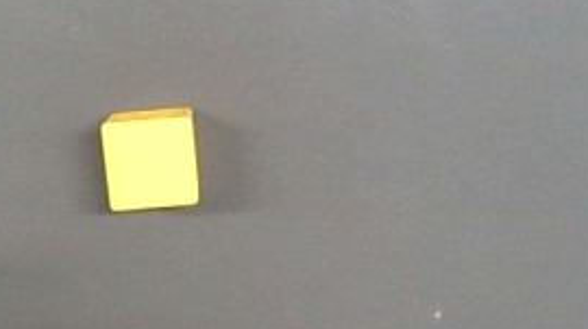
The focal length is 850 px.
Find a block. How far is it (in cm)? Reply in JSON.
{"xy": [147, 144], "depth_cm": 47.2}
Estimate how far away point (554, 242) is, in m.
0.533
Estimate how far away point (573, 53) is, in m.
0.506
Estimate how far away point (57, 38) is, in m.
0.502
